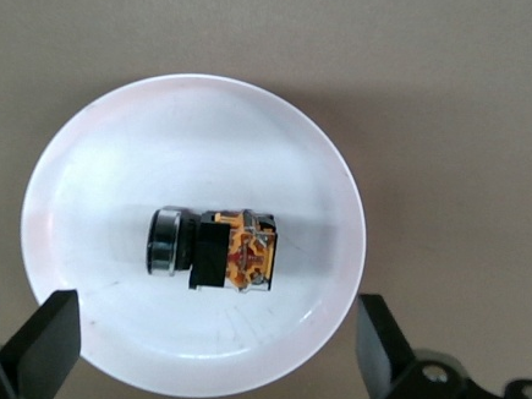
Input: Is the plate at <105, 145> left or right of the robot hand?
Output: left
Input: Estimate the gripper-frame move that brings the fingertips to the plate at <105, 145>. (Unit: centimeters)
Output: left: 6.9 / up: 4.2 / forward: 10.1
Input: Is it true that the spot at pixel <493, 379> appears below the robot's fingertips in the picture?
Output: yes
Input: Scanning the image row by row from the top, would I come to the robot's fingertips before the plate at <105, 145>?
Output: no
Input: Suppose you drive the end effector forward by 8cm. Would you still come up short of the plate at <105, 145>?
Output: yes
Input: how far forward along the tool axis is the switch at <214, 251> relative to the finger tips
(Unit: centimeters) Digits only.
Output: 7.7
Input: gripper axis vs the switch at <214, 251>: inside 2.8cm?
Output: yes
